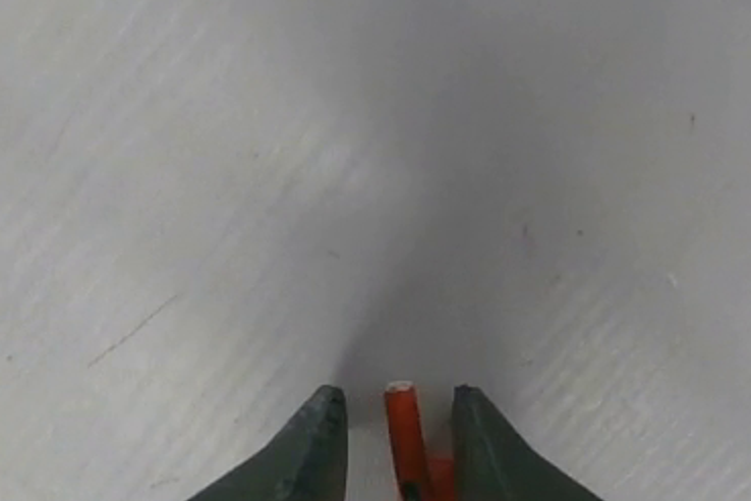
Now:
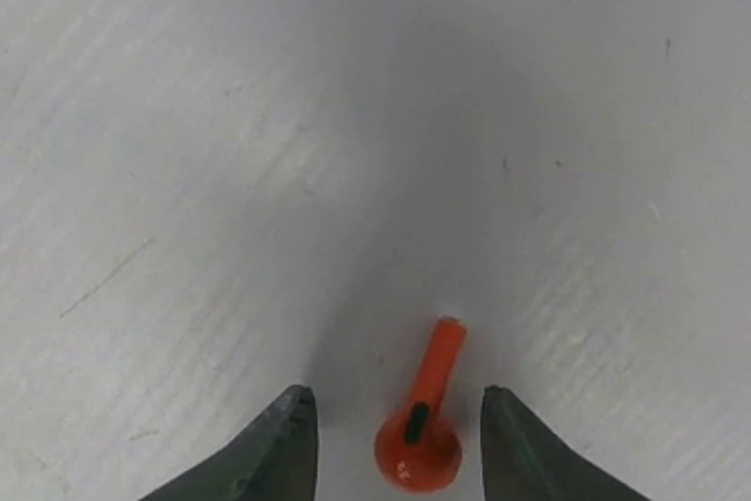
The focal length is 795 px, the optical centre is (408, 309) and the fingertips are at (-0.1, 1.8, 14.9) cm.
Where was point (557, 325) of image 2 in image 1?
[574, 390]
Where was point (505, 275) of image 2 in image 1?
[523, 340]
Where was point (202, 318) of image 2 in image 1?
[225, 371]
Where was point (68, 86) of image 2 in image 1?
[105, 145]
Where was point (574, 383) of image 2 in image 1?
[590, 447]
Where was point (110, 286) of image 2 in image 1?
[137, 337]
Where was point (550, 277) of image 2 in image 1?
[567, 343]
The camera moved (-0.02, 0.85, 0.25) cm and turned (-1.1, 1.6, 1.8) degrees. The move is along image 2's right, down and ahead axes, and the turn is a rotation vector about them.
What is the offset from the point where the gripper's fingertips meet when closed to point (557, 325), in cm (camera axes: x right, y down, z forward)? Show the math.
Same point in image 1: (574, 390)
Lens distortion: small
With the camera's turn undone = (574, 390) rotated by (1.1, -1.6, -1.8) degrees = (553, 369)
Parallax in y = 369 - 325 = 44 px
Pixels from centre = 369 - 309 = 60 px
Depth = (focal length · move down - pixels from centre · move ahead) / parallax = (795 · 0.85 - 60 · 0.25) / 44 = (675.75 - 15) / 44 = 660.75 / 44 = 15.0 cm
Right of the camera = (x - centre x) · depth / focal length = (557 - 408) · 15.0 / 795 = 2.8 cm
Down from the camera = (y - centre y) · depth / focal length = (325 - 309) · 15.0 / 795 = 0.3 cm
From the fingertips = (right, down, depth) - fingertips = (2.8, 0.3, 15.0) - (-0.1, 1.8, 14.9) = (2.9, -1.5, 0.1) cm
Is that point where the fingertips would close? maybe
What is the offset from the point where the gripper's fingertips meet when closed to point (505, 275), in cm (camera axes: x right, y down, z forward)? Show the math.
Same point in image 1: (523, 340)
Lens distortion: small
With the camera's turn undone = (523, 340) rotated by (1.1, -1.6, -1.8) degrees = (501, 321)
Parallax in y = 321 - 275 = 46 px
Pixels from centre = 321 - 309 = 12 px
Depth = (focal length · move down - pixels from centre · move ahead) / parallax = (795 · 0.85 - 12 · 0.25) / 46 = (675.75 - 3) / 46 = 672.75 / 46 = 14.6 cm
Right of the camera = (x - centre x) · depth / focal length = (505 - 408) · 14.6 / 795 = 1.8 cm
Down from the camera = (y - centre y) · depth / focal length = (275 - 309) · 14.6 / 795 = -0.6 cm
From the fingertips = (right, down, depth) - fingertips = (1.8, -0.6, 14.6) - (-0.1, 1.8, 14.9) = (1.9, -2.4, -0.3) cm
Is that point where the fingertips would close? no
